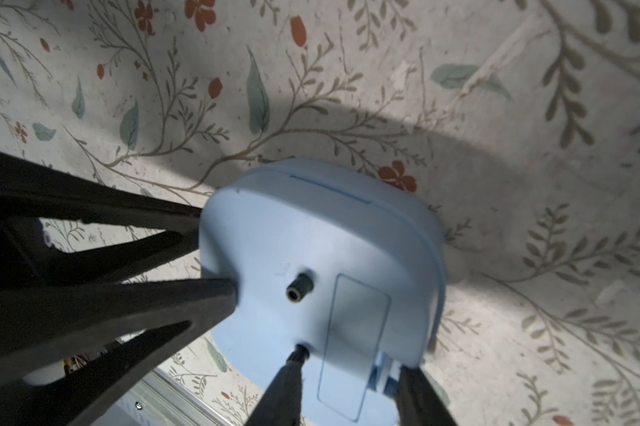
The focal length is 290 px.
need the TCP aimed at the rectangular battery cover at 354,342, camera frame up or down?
Up
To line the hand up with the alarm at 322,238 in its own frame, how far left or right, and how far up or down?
0.9 cm left, 4.4 cm up
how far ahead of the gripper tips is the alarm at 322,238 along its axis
~1.0 cm
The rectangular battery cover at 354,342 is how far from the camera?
~9.2 cm
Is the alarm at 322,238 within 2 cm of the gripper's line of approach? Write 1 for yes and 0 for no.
0
